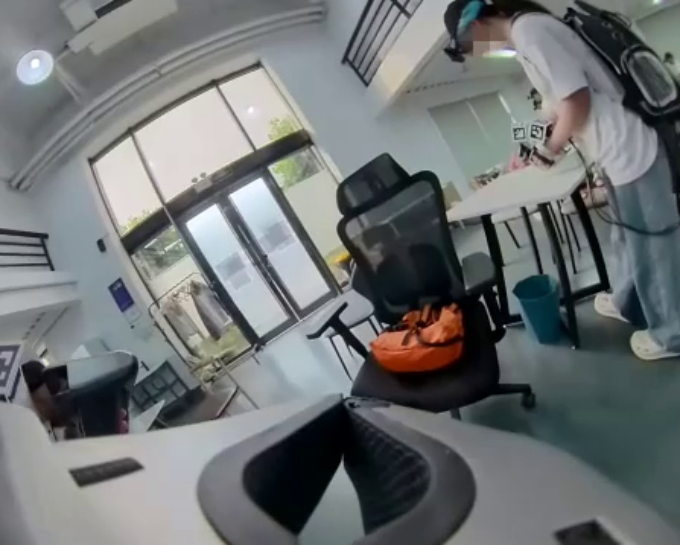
[request] Which is nearest the camera out of the spot at pixel <198, 323> and the bag located at <422, 338>?
[reply] the bag located at <422, 338>
[request] Tell me the distance between the camera and the chair located at <409, 262>.
[reply] about 1.0 metres
[request] In this picture, how far from the camera is the spot at pixel <140, 358>?
[reply] about 2.7 metres
[request] How far back from the lens is the spot at pixel <320, 271>?
[reply] about 3.8 metres
[request] Between the spot at pixel <508, 267> and the spot at pixel <425, 98>, what's closest to the camera?
[reply] the spot at pixel <508, 267>
[request] How far from the camera would you say the spot at pixel <292, 177> is?
[reply] about 3.7 metres
[request] Quick one: depth of the spot at pixel <177, 385>?
[reply] about 2.8 metres
